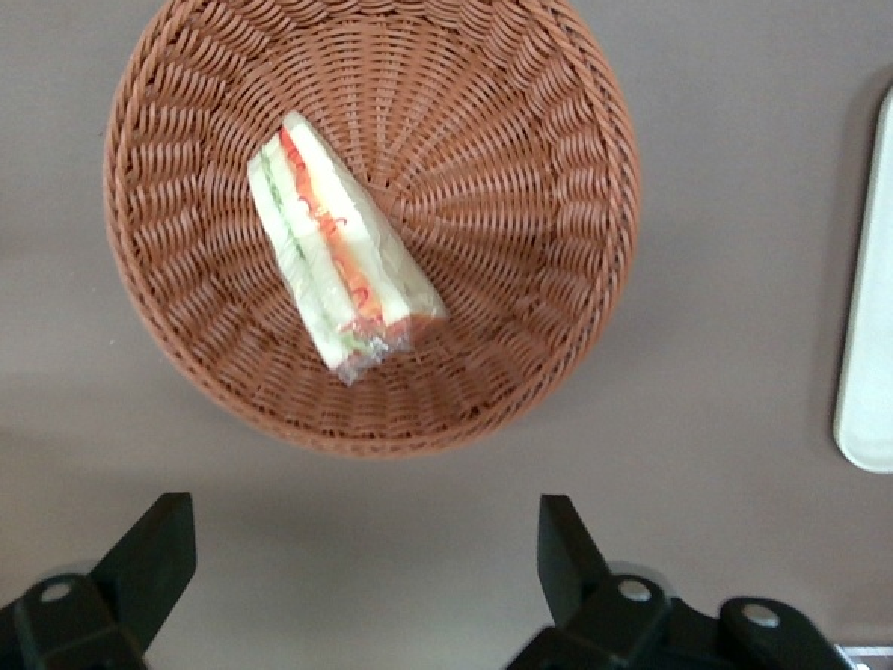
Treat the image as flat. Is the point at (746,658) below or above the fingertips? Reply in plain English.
In the image, the point at (746,658) is below the fingertips.

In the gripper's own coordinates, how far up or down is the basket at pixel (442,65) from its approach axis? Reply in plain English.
The up/down offset of the basket from the tool axis, in the gripper frame, is 16.4 centimeters up.

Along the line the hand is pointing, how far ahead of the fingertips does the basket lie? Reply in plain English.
The approach depth from the fingertips to the basket is about 19.7 centimeters.

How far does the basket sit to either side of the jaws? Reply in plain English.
In the left-right direction, the basket is displaced from the claw by 2.9 centimeters to the right.

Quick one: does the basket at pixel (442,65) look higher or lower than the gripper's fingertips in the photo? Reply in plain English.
In the photo, the basket at pixel (442,65) appears higher than the gripper's fingertips.

